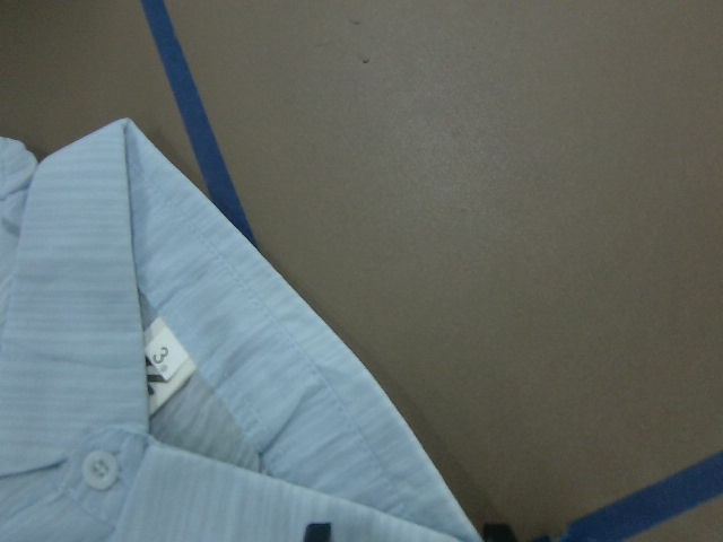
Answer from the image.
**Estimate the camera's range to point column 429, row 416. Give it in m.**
Roughly 0.160 m from the viewpoint.

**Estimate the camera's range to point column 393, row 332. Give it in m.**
Roughly 0.173 m from the viewpoint.

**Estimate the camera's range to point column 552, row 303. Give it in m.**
Roughly 0.168 m from the viewpoint.

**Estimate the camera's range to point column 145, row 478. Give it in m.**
Roughly 0.159 m from the viewpoint.

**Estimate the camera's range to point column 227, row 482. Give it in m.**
Roughly 0.155 m from the viewpoint.

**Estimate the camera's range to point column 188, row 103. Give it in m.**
Roughly 0.219 m from the viewpoint.

